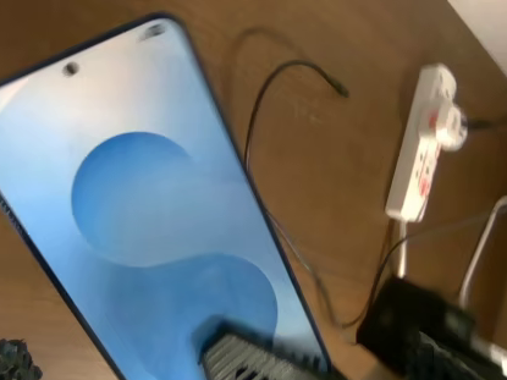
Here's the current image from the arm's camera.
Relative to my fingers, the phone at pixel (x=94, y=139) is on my left.
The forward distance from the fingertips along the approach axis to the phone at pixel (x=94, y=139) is 1.9 inches.
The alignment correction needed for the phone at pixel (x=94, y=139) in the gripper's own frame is 1.5 inches to the left and 1.6 inches up.
